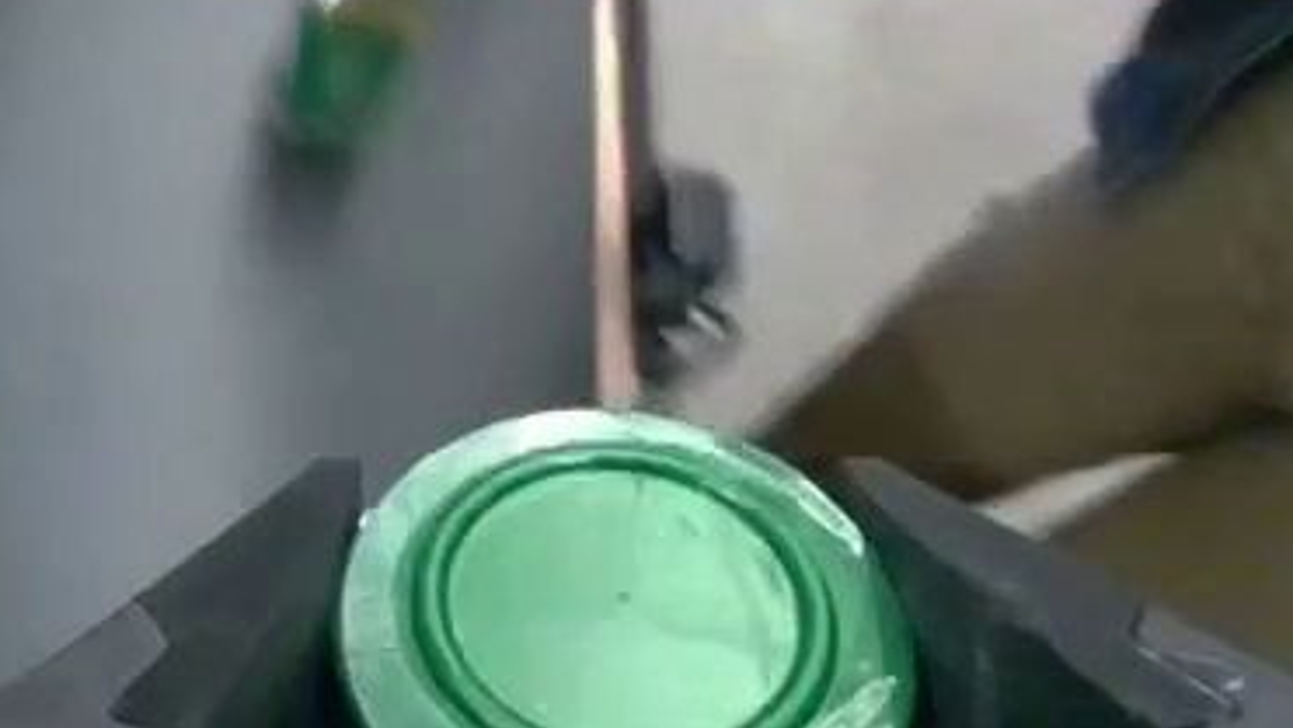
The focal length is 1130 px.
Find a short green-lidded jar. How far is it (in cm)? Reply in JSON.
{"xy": [622, 614], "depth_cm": 8.7}
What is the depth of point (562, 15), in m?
0.537
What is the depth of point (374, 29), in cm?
39.4
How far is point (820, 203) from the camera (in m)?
1.588
